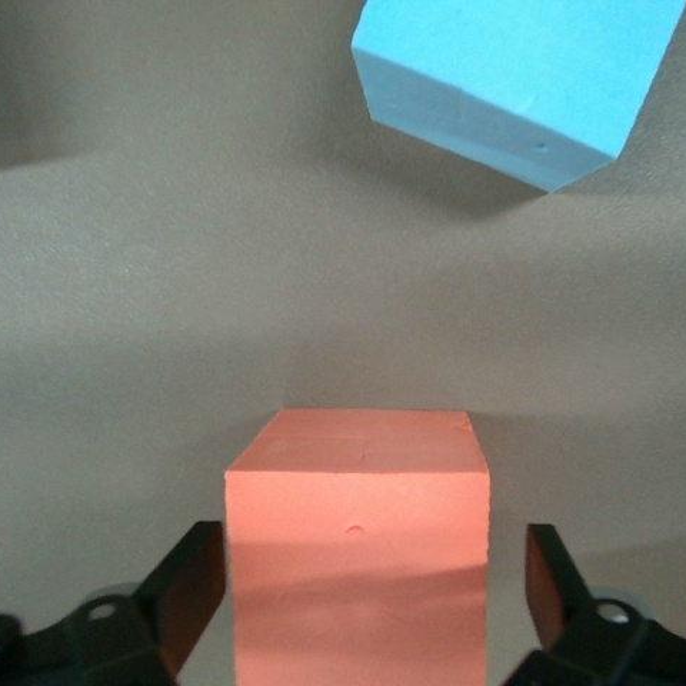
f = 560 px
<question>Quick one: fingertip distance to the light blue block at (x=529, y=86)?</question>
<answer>13.2 centimeters.</answer>
